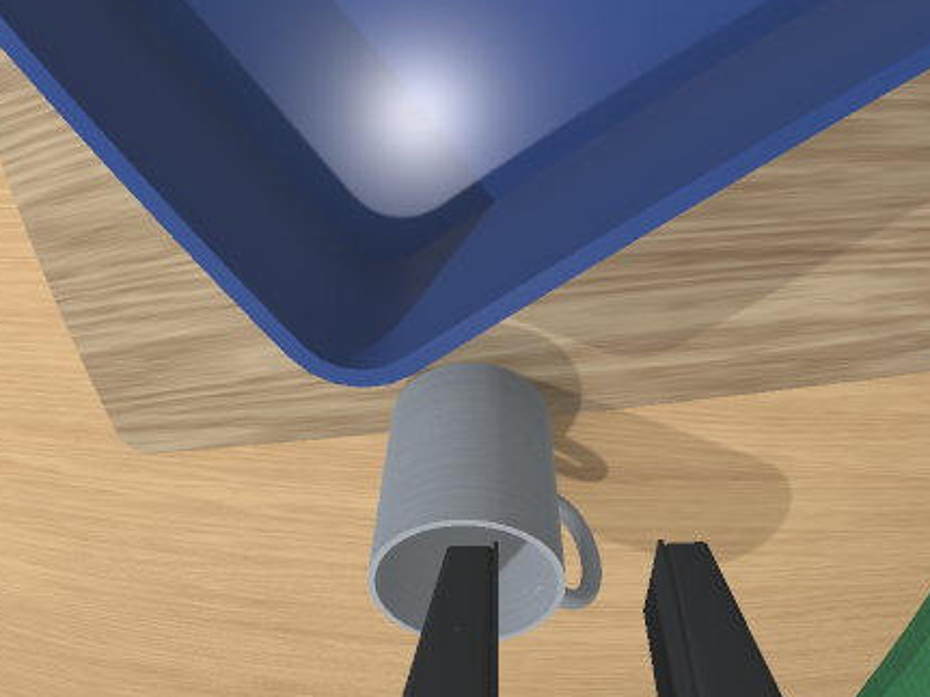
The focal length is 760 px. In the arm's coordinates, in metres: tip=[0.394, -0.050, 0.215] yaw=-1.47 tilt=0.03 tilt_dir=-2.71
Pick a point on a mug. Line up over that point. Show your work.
Mug: pixel (475, 475)
Going straight down, the gripper lands at: (516, 100)
Offset right in the image: about -0.017 m
Offset up in the image: about -0.128 m
Image right, in the arm's axes = (cos(yaw), sin(yaw)) = (cos(-1.47), sin(-1.47)) = (0.101, -0.995)
Image up, in the arm's axes = (-sin(yaw), cos(yaw)) = (0.995, 0.101)
Move = offset right * image right + offset up * image up = -0.017 * (0.101, -0.995) + (-0.128) * (0.995, 0.101) = (-0.129, 0.004) m
Goal = tip + move = (0.394, -0.050) + (-0.129, 0.004) = (0.265, -0.046) m
Length of the move = sqrt((-0.129)^2 + 0.004^2) = 0.129 m
Lined up before moving (within 0.02 m)? 0.129 >= 0.02, so no
